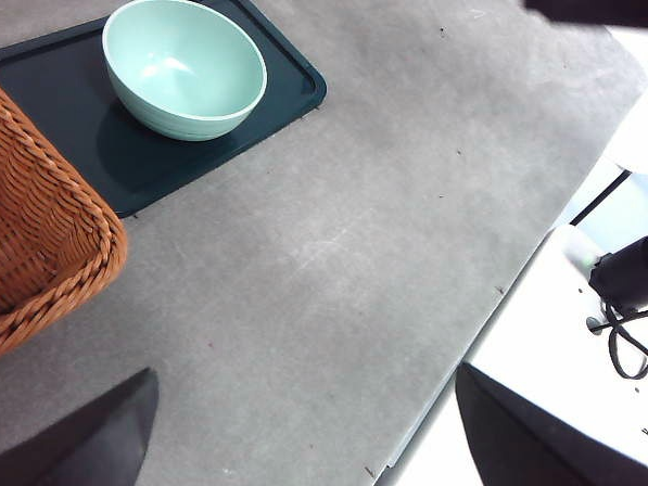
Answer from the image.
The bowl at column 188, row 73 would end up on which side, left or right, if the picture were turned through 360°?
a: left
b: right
a
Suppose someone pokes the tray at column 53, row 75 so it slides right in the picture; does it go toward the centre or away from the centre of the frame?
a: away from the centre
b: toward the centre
b
